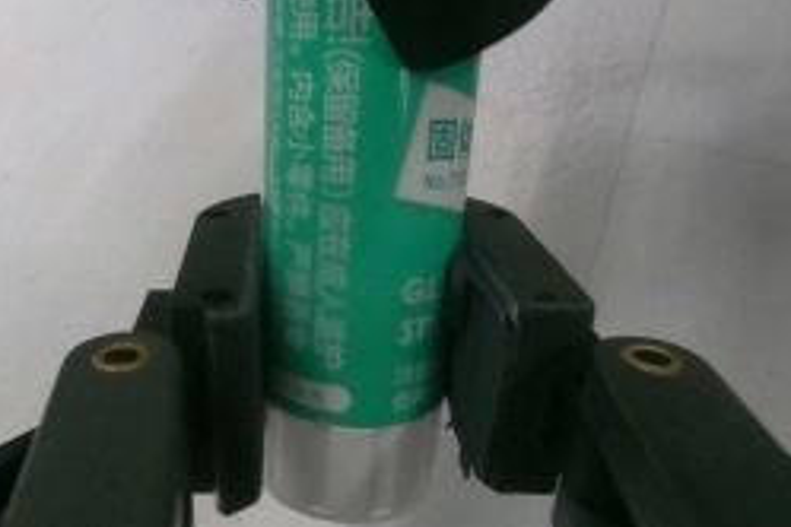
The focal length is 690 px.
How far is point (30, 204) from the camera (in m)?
0.213
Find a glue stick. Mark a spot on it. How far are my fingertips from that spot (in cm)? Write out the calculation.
Where the fingertips would meet: pixel (332, 291), depth ≈ 10.8 cm
Glue stick: pixel (360, 239), depth ≈ 9.0 cm
Ahead = object depth - fingertip depth = 9.0 - 10.8 = -1.8 cm
Right of the fingertips ≈ 0.3 cm
Down from the fingertips ≈ -0.6 cm
Straight-line distance = sqrt(ahead^2 + right^2 + down^2) = sqrt((-1.8)^2 + 0.3^2 + (-0.6)^2) = 1.9 cm
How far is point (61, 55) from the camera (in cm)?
25.5
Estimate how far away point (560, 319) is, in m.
0.082
